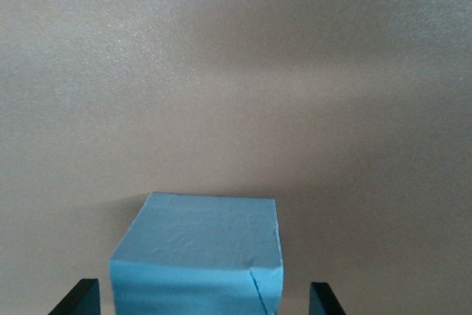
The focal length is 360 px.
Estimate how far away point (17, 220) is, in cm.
17.8
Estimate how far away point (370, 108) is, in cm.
14.7
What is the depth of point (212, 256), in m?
0.120
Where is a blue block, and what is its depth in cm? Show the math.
Position in the image: (197, 272)
Endpoints: (113, 289), (282, 289)
Apparent span = 282 - 113 = 169 px
Actual span ~ 5.6 cm
Distance = focal length * actual span / apparent span = 360 * 5.6 / 169 = 11.9 cm
